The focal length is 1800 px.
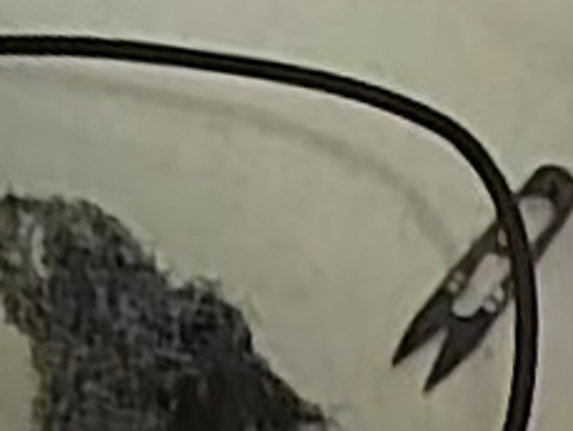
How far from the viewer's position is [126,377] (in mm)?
484

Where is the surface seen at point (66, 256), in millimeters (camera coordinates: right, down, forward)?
(-62, 12, 502)

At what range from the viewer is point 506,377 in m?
0.552

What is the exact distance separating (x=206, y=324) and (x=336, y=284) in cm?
9.2

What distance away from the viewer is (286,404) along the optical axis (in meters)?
0.509

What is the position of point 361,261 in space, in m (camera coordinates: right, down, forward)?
(0.024, 0.015, 0.584)

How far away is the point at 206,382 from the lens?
1.612 feet

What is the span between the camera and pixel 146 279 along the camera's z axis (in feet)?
1.635

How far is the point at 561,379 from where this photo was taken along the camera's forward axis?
1.820 ft

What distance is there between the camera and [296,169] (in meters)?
0.602

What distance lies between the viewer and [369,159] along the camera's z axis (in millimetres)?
602

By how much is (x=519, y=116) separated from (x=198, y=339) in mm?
175

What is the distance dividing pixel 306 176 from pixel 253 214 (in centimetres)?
2.7

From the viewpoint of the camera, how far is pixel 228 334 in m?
0.497

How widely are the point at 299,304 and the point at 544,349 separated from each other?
77 mm

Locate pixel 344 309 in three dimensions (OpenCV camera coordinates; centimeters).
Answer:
(1.8, 3.0, 57.3)
